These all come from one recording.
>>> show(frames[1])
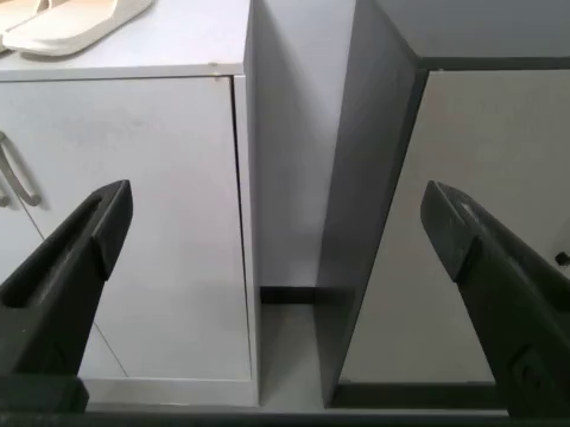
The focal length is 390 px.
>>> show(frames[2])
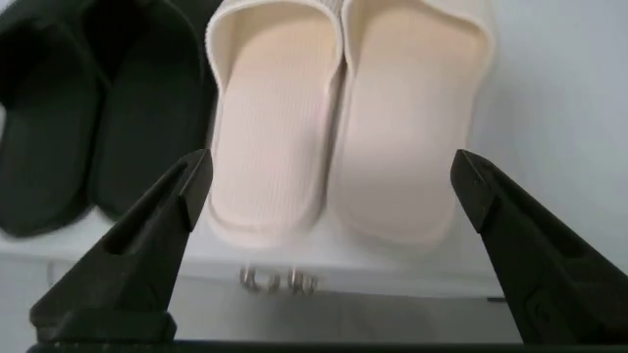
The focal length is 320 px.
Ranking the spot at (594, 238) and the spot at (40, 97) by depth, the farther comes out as the spot at (40, 97).
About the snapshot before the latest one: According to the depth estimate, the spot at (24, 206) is 48.2 centimeters from the camera.
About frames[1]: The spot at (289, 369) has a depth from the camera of 102.7 centimeters.
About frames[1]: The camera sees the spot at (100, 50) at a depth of 39.2 centimeters.
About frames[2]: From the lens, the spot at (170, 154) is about 28.6 centimeters away.
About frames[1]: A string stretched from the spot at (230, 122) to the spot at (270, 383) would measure 78.7 centimeters.
